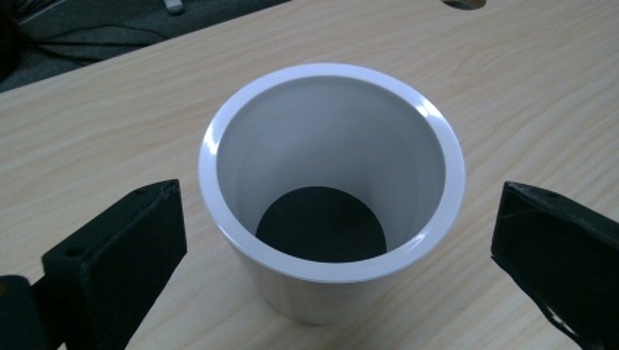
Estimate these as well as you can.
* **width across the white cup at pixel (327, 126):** 0.085 metres.
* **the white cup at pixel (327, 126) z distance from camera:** 0.145 metres.
